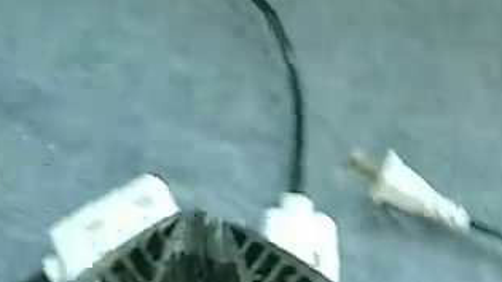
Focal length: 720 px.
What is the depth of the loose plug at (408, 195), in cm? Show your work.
True size ≈ 5.0 cm
Edges: (354, 152), (447, 227)
Apparent size = √((447 - 354)² + (227 - 152)²) = 119 px
Depth = focal length · true size / apparent size = 720 · 5.0 / 119 = 30.3 cm
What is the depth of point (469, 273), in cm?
30.0
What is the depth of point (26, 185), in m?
0.304
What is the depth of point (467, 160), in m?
0.315
